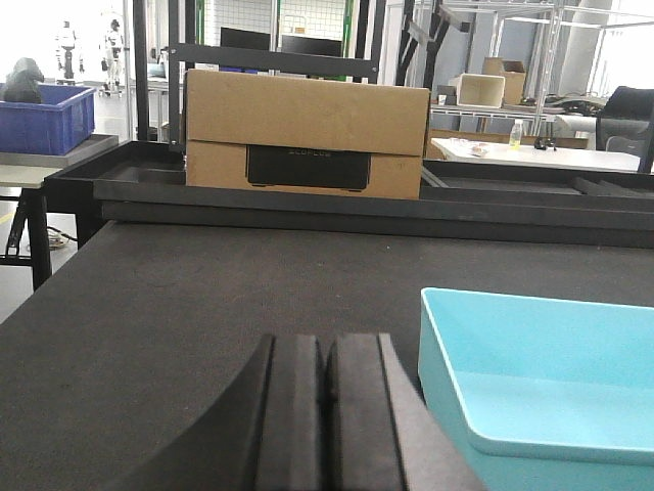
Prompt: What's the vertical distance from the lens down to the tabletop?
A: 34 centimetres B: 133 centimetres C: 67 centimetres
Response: A

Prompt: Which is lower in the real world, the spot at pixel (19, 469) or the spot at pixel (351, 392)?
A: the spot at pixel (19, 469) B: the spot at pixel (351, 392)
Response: A

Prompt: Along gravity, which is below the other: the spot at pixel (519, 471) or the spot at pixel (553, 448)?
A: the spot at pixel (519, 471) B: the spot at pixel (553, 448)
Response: A

